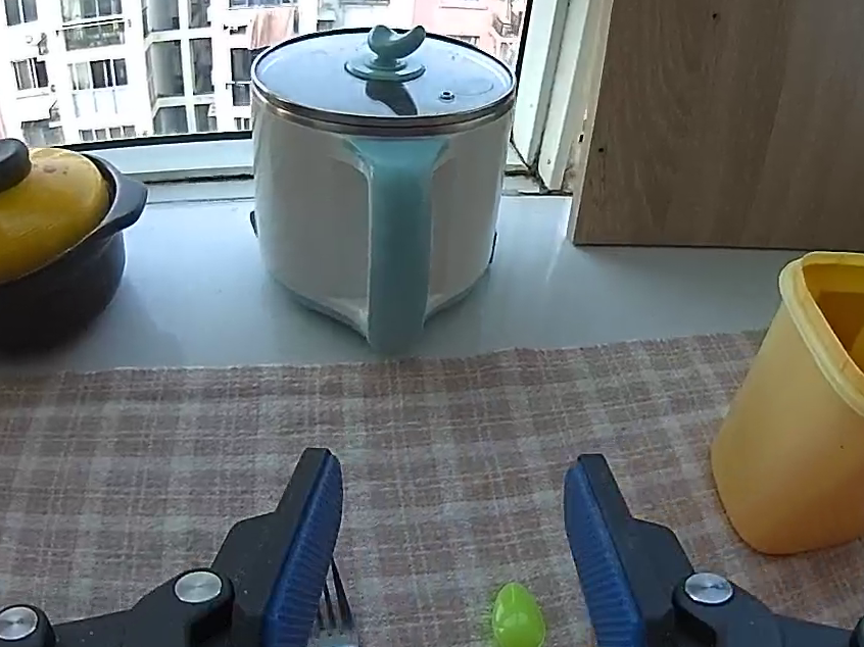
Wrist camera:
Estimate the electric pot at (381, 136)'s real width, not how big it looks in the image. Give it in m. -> Just about 0.154 metres.
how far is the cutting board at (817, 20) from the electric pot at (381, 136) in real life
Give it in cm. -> Estimated: 39.8 centimetres.
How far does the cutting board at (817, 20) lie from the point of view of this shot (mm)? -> About 429 millimetres.
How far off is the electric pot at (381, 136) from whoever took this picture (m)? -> Depth: 0.319 metres.
